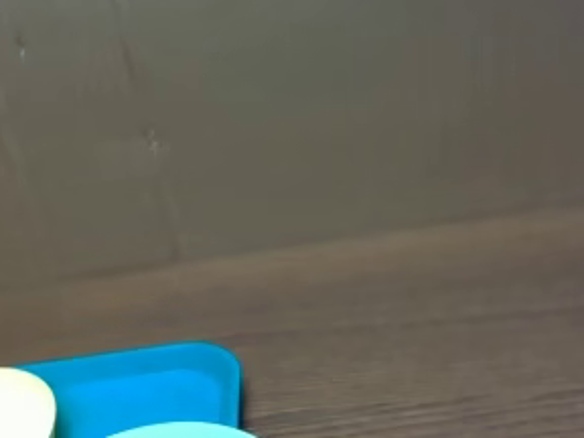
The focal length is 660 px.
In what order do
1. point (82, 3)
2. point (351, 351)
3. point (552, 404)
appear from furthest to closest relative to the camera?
point (82, 3) → point (351, 351) → point (552, 404)

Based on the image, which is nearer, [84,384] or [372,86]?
[84,384]

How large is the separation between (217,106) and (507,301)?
0.941 feet

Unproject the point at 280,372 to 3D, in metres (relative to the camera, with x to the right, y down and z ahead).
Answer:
(-0.008, 0.103, 0.438)

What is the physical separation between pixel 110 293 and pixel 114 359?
0.452 ft

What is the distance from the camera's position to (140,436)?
36.1cm

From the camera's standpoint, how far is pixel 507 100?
0.579 m

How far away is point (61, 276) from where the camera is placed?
65.3cm

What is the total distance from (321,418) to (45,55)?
40.2cm

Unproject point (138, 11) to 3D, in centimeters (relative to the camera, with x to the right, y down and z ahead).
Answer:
(-13.1, -17.6, 55.9)

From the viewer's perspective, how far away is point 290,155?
1.974 feet

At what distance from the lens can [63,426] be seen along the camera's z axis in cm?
41.6

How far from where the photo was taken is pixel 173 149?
0.603 metres

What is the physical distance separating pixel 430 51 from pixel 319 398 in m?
0.308

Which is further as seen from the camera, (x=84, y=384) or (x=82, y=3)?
(x=82, y=3)

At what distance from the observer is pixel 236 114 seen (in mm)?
590

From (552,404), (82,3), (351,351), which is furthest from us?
(82,3)

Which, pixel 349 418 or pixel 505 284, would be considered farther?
pixel 505 284

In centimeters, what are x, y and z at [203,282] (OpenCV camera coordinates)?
(-8.1, 5.8, 58.7)

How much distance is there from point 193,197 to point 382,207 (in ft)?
0.569

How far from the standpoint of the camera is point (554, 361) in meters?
0.409

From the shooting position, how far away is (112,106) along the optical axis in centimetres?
58.9

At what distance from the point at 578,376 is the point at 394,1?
317mm
